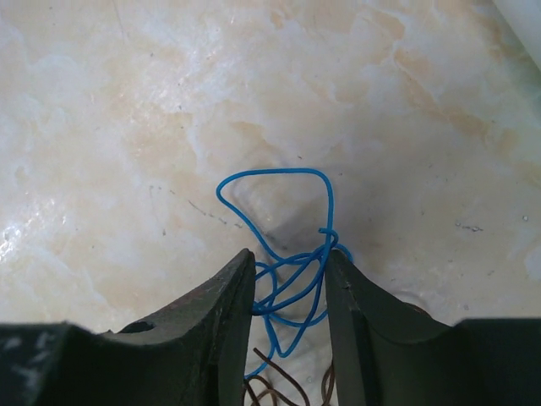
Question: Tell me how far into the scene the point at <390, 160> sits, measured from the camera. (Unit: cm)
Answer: roughly 14.6 cm

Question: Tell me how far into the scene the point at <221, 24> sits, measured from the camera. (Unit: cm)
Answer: roughly 15.4 cm

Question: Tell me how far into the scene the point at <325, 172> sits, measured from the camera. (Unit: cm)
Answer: roughly 15.2 cm

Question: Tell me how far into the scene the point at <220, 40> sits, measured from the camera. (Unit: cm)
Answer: roughly 15.5 cm

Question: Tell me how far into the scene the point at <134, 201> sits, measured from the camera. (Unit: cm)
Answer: roughly 17.4 cm

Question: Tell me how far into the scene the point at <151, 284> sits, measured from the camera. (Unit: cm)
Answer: roughly 17.7 cm

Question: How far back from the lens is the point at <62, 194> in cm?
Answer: roughly 18.2 cm

